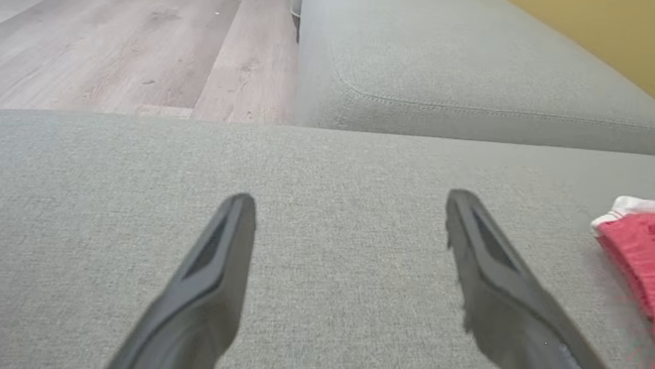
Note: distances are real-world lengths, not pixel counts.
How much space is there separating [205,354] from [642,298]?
27.7 centimetres

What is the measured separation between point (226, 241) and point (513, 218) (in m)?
0.30

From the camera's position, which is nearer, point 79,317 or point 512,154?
point 79,317

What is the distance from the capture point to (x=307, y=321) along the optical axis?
9.99 inches

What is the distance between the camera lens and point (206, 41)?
5.733 feet

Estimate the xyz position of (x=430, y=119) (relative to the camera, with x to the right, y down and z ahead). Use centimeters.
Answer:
(13.9, -8.8, 65.6)

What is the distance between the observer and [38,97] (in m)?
1.24

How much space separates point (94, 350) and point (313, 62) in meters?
0.69

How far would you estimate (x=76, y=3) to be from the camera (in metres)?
1.93

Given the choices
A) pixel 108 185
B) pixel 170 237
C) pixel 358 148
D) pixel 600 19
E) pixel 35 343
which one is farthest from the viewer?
pixel 600 19

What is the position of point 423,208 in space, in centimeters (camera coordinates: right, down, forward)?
(6.8, 1.7, 34.8)

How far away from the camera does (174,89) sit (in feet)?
4.55

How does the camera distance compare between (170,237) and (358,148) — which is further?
(358,148)

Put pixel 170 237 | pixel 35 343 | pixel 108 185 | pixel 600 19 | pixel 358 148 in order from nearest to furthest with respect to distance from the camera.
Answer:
1. pixel 35 343
2. pixel 170 237
3. pixel 108 185
4. pixel 358 148
5. pixel 600 19

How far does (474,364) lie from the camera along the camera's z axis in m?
0.24

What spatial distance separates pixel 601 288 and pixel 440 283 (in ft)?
0.33

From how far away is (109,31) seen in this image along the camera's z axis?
5.635ft

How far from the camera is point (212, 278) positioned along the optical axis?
3.17 inches

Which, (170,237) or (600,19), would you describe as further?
(600,19)

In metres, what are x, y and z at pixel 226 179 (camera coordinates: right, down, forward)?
(-0.072, -0.004, 0.355)

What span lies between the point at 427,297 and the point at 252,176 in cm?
15.8

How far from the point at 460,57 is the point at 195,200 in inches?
21.40

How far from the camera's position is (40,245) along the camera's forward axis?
283 mm
